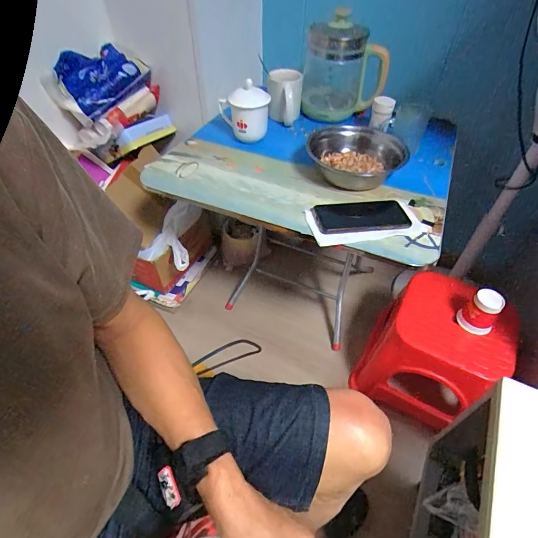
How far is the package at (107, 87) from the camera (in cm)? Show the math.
Edges: (76, 112), (144, 63)
Real size ≈ 20.2 cm
Apparent size = √((144 − 76)² + (112 − 63)²) = 84 px
Focal length ≈ 340 px
Depth = focal length × real size ÷ apparent size = 340 × 20.2 ÷ 84 = 81.8 cm
